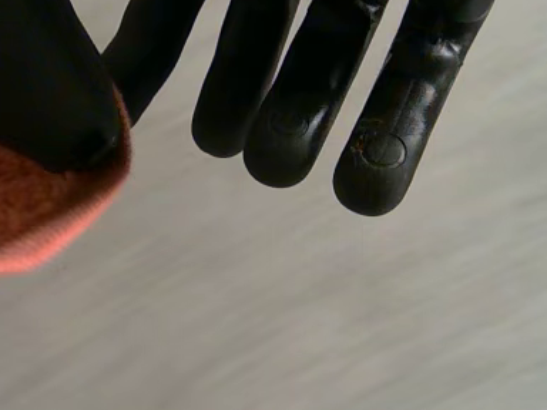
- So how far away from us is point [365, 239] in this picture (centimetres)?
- Roughly 42.9 centimetres from the viewpoint.
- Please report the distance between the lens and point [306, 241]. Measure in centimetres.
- That's 42.2 centimetres.
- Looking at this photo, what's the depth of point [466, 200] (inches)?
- I'd estimate 17.2 inches.
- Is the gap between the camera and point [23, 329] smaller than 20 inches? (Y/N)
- Y
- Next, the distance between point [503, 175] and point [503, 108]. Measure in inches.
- That's roughly 1.9 inches.
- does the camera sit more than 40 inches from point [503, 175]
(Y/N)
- N
